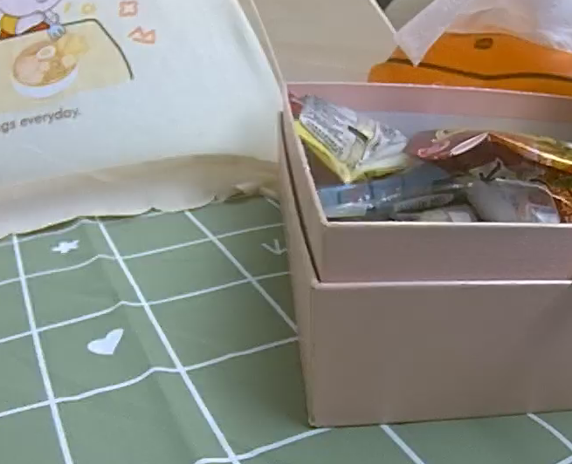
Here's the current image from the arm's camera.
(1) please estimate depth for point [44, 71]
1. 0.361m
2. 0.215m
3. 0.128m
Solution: 1. 0.361m
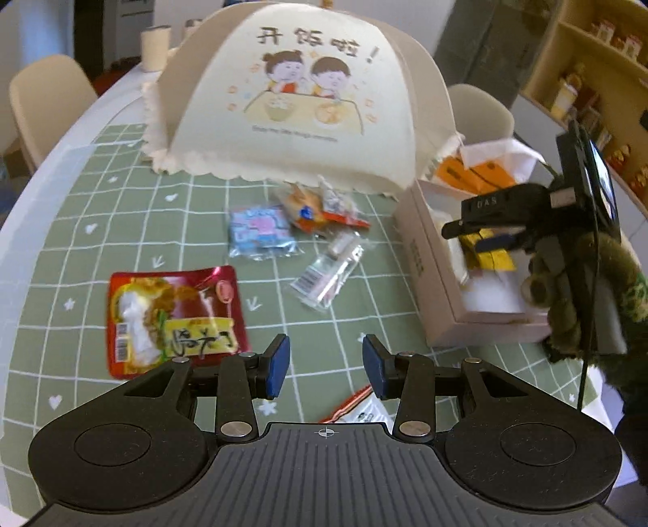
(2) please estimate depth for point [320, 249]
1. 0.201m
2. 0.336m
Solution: 2. 0.336m
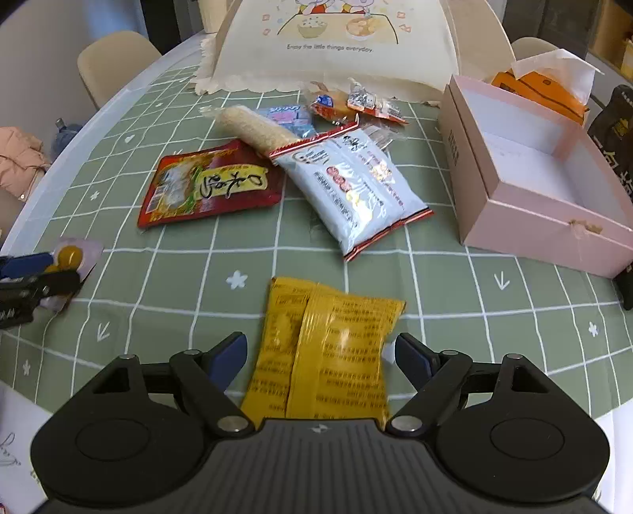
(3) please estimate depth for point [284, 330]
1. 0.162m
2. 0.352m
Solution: 1. 0.162m
